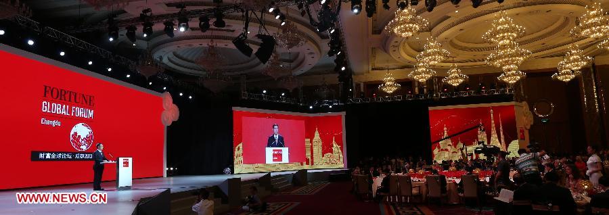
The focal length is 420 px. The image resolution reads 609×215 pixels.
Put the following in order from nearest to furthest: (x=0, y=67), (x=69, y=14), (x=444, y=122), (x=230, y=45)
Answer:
(x=0, y=67), (x=69, y=14), (x=230, y=45), (x=444, y=122)

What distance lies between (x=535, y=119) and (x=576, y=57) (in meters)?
8.26

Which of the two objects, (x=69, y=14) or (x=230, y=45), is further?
(x=230, y=45)

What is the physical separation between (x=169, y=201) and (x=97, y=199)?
1.52 m

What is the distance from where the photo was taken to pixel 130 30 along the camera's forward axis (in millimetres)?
10414

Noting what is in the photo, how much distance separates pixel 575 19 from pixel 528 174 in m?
12.5

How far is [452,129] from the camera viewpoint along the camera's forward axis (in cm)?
1795

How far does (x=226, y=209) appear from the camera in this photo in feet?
28.7

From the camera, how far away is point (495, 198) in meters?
4.41

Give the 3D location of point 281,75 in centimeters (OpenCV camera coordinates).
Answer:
(-60, -83, 1099)

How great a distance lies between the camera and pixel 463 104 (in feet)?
58.5

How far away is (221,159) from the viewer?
1662 cm

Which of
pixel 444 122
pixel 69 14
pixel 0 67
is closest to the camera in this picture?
pixel 0 67

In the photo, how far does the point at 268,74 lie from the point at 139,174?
5964mm

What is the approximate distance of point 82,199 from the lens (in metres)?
7.25

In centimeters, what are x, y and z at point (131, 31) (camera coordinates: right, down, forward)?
(-425, -187, 1043)

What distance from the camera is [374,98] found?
18688mm

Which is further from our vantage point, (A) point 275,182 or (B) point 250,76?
(B) point 250,76

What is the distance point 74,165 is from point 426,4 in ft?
31.3

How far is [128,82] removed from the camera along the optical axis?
43.5 feet

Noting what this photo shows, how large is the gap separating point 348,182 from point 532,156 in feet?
35.8

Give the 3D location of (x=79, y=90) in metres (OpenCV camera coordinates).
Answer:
(-5.98, -0.44, 11.27)
